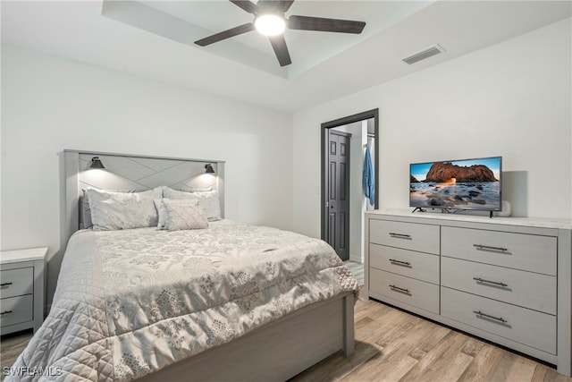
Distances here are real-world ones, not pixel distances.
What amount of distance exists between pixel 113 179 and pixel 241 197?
66.1 inches

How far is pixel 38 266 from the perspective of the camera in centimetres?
221

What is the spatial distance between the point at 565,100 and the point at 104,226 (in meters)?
4.10

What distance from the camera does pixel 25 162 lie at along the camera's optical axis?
2.49 metres

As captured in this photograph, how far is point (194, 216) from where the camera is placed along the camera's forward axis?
2.66 metres

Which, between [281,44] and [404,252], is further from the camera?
[404,252]

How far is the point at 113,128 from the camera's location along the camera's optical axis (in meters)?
2.96

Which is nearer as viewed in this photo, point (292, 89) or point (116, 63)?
point (116, 63)

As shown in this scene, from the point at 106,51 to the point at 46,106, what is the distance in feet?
2.69

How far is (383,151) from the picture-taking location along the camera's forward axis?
3264 mm

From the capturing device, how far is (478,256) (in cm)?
210

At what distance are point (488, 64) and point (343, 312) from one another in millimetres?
2572

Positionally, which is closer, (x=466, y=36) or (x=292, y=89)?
(x=466, y=36)

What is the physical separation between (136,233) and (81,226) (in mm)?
872

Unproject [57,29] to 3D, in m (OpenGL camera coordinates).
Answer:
(-1.94, 1.36, -2.22)

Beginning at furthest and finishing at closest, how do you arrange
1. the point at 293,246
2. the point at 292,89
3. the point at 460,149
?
1. the point at 292,89
2. the point at 460,149
3. the point at 293,246

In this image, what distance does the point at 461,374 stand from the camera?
1.71m

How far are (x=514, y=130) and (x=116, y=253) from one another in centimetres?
323

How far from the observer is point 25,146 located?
98.2 inches

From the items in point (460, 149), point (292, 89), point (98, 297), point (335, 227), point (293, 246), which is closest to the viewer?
point (98, 297)

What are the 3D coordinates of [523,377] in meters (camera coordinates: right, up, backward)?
(1.52, -1.20, -1.68)

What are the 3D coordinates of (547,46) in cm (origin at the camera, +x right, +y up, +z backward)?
(213, 117, -213)

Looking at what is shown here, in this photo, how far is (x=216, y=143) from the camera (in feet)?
12.4
